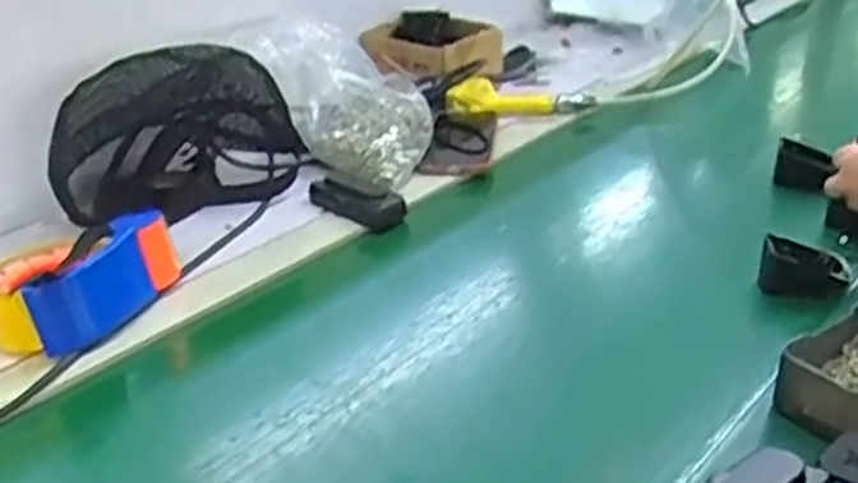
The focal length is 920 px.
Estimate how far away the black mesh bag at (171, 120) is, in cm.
94.2
